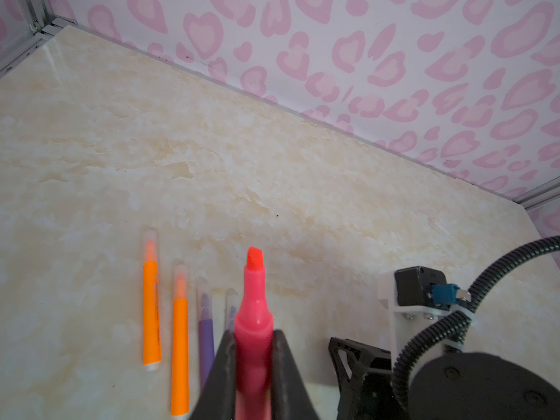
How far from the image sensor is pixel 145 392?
0.20m

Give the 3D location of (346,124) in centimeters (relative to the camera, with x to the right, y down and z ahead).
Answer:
(15.0, -18.6, 56.5)

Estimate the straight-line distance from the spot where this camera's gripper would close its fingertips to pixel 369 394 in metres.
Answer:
0.15

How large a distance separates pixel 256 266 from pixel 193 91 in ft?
1.42

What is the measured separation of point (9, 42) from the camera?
1.147 feet

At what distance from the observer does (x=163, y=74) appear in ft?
1.34

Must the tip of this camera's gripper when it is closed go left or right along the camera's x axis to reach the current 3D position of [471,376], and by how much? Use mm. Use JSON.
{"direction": "right", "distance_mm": 103}

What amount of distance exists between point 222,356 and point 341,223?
354mm

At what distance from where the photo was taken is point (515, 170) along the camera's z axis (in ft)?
2.17

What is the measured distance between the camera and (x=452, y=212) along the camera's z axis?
1.822 feet

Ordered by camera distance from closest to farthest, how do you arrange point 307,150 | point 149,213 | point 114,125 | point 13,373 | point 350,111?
point 13,373, point 149,213, point 114,125, point 307,150, point 350,111

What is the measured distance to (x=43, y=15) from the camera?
37.2 cm

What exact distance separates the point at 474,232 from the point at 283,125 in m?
0.46

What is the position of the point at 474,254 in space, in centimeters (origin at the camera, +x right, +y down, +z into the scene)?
(37.8, 8.2, 51.2)

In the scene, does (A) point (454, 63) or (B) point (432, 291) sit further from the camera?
(A) point (454, 63)

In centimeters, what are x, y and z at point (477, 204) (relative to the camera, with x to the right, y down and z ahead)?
(46.3, -1.2, 61.7)

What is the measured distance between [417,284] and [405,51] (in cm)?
41.8

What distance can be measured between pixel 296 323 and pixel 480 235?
0.48m

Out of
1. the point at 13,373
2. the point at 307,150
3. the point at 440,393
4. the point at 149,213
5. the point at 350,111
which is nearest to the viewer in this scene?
the point at 440,393

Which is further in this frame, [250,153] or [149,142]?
[250,153]

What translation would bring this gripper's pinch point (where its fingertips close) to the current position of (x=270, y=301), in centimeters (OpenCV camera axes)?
(-0.2, 5.6, 19.9)

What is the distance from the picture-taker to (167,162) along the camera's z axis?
0.33 metres

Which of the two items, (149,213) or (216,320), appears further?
(149,213)

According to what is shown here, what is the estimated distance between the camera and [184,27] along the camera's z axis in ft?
1.36

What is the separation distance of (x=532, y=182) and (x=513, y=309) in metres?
0.39

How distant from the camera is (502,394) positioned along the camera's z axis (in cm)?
11.5

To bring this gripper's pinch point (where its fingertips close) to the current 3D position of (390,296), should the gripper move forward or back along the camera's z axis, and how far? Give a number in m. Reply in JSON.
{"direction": "forward", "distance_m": 0.128}
